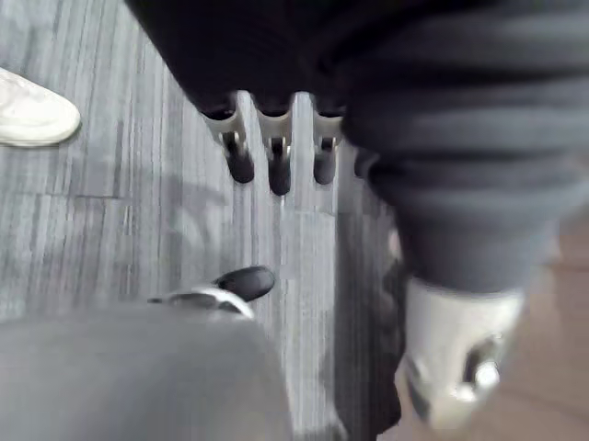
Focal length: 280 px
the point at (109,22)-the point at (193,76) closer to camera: the point at (193,76)
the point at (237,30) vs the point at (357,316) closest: the point at (237,30)
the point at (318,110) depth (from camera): 129 mm
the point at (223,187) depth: 550 mm
